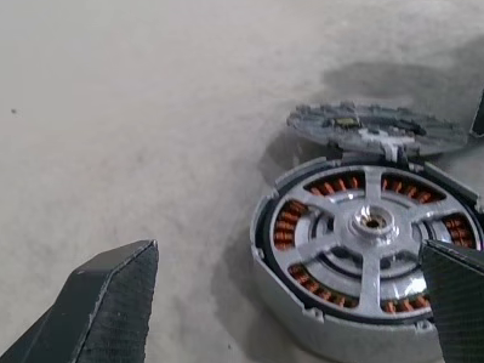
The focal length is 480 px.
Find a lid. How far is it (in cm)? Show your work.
Pixel: (387, 132)
Endpoints: (287, 120), (464, 143)
Apparent size = √((464 − 287)² + (143 − 120)²) = 178 px
True size ≈ 8.9 cm
Distance = focal length × true size ÷ apparent size = 480 × 8.9 ÷ 178 = 24.0 cm
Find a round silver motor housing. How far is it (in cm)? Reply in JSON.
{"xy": [376, 230], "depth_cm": 17.7}
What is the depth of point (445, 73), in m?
0.321
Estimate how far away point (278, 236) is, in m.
0.188
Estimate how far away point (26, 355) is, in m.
0.064
